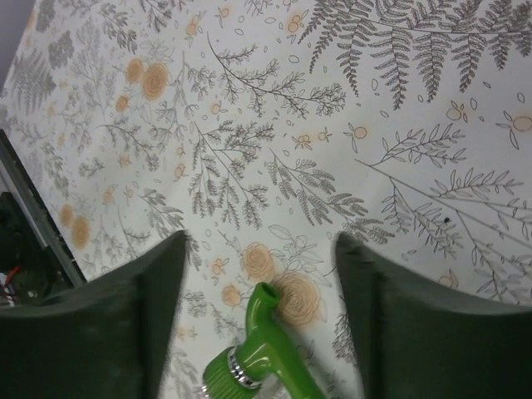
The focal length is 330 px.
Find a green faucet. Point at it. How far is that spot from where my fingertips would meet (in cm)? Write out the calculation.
Where the fingertips would meet: pixel (259, 239), depth ≈ 14.9 cm
Green faucet: pixel (237, 371), depth ≈ 22.0 cm
Forward = object depth - fingertip depth = 22.0 - 14.9 = 7.1 cm
Right of the fingertips ≈ -1.6 cm
Down from the fingertips ≈ 9.9 cm
Distance = √(forward² + right² + down²) = √(7.1² + (-1.6)² + 9.9²) = 12.3 cm
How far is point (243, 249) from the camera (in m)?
0.264
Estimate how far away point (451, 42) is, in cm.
19.5
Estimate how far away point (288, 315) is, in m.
0.238
